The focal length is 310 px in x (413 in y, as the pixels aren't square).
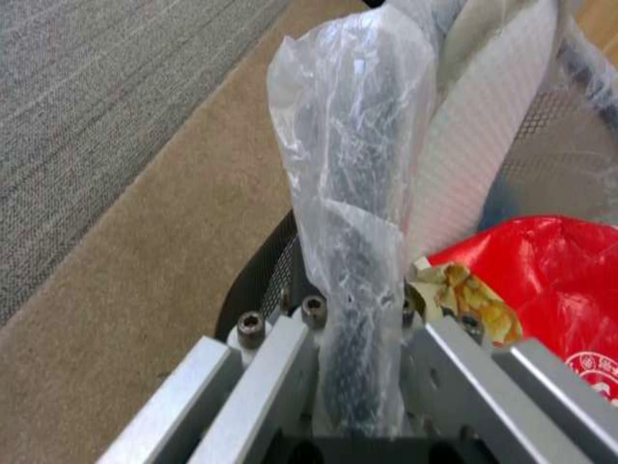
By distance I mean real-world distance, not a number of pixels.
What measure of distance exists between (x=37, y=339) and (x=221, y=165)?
0.280 meters

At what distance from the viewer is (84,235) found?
38.5 centimetres

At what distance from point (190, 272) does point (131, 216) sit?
99mm

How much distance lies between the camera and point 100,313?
0.352 m

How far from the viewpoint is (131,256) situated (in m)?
0.392

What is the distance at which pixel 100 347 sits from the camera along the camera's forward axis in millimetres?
337

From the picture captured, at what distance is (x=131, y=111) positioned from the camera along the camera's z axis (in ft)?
1.601

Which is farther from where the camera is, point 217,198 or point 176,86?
point 176,86

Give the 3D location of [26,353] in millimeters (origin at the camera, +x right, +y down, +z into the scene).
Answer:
(-287, 93, 315)

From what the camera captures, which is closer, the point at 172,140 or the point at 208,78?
the point at 172,140

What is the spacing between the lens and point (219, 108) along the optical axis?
550 mm

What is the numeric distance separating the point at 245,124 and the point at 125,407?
37.2 cm

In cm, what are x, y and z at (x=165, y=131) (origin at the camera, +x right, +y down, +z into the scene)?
(-22.5, -12.0, 49.3)

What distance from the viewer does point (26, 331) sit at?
32.3 centimetres

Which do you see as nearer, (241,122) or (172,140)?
(172,140)

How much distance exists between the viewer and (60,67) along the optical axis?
1.578ft

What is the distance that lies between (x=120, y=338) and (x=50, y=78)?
13.41 inches
